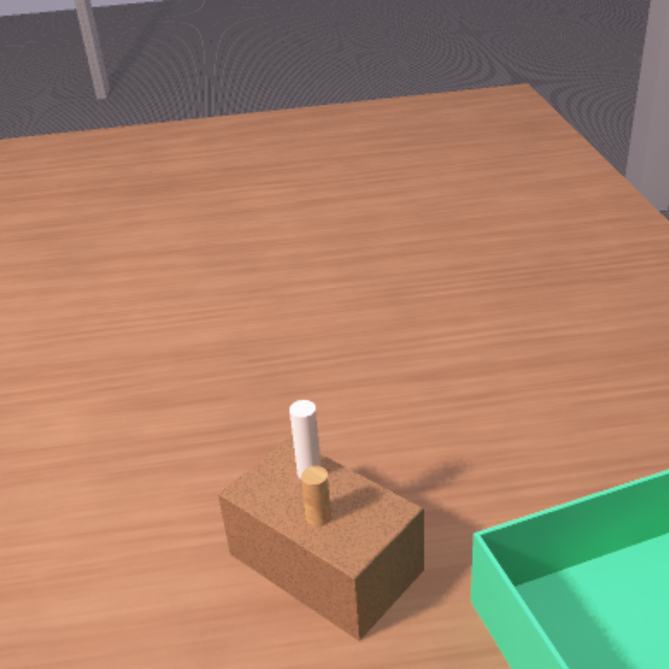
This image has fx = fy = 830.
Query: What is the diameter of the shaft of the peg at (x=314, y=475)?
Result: ~0.010 metres
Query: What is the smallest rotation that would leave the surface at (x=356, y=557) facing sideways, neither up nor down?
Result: ~90 deg
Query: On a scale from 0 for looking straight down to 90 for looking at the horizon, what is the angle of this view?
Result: ~56 deg
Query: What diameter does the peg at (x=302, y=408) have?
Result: ~0.010 metres
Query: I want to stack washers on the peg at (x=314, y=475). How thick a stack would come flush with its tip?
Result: ~0.022 metres
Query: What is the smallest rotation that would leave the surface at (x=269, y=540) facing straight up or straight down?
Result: ~90 deg
